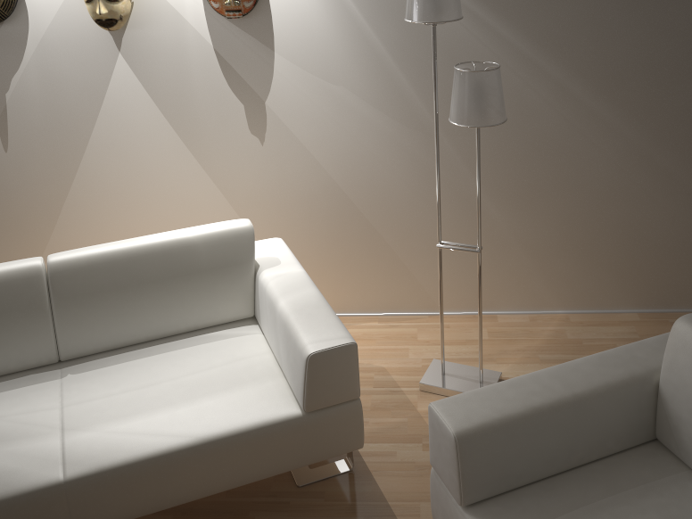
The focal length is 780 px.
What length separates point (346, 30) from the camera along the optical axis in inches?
126

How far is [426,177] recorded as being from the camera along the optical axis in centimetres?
346

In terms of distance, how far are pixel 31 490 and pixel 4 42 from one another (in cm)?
198

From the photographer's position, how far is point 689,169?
11.0 ft

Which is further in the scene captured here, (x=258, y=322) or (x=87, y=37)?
(x=87, y=37)

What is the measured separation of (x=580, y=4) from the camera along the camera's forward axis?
3.07 metres

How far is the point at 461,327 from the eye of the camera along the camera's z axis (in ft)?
11.9

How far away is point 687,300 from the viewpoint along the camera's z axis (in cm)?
361

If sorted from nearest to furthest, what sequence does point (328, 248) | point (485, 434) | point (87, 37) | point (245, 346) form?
point (485, 434) → point (245, 346) → point (87, 37) → point (328, 248)

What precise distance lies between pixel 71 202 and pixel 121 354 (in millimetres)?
1110

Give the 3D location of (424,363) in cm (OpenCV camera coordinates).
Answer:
(33, 42, 340)

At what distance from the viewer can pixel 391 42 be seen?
10.5 feet

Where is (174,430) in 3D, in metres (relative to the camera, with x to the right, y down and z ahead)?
(-0.51, 0.50, 2.48)

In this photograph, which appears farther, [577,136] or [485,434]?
[577,136]

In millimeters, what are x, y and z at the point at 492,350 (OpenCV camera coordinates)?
(628, 378, 3460)

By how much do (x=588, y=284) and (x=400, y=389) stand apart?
1.03m

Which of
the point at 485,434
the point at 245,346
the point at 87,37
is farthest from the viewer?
the point at 87,37

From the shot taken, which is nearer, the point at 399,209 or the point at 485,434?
the point at 485,434

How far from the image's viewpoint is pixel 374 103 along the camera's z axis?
10.9 ft

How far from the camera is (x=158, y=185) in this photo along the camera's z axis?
11.8ft

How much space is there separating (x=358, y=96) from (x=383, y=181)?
15.9 inches

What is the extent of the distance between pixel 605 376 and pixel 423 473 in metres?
0.84

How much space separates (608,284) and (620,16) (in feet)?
4.03
